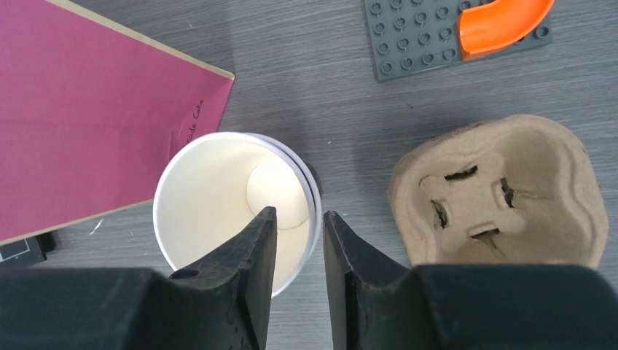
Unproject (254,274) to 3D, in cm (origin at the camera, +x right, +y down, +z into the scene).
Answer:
(-1.4, 2.6, 8.5)

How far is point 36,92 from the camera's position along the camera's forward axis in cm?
12.9

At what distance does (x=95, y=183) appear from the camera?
0.177 m

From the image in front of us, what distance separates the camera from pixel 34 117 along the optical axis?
0.132 metres

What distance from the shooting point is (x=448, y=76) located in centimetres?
25.4

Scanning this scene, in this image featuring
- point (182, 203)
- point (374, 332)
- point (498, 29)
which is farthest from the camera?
point (498, 29)

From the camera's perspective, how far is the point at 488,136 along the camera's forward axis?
0.173m

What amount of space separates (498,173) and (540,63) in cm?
10.3

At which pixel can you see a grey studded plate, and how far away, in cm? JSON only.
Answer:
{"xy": [437, 33], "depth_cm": 24.5}

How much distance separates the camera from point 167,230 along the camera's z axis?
0.556 feet

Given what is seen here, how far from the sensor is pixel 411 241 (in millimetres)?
188

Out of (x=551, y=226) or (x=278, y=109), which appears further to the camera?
(x=278, y=109)

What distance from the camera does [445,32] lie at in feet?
0.797

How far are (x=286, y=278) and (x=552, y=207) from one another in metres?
0.161

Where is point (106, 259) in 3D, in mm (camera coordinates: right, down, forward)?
(-207, 83, 325)

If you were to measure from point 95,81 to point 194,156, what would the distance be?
5.8cm

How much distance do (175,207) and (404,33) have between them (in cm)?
21.4

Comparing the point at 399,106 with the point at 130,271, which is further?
the point at 399,106
